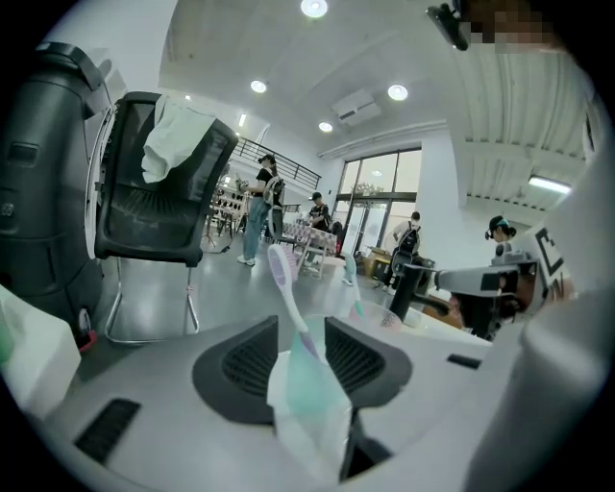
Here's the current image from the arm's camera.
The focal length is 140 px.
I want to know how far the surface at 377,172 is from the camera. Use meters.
4.4 m

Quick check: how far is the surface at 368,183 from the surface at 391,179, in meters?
0.9 m

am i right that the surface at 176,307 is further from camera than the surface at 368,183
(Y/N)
N

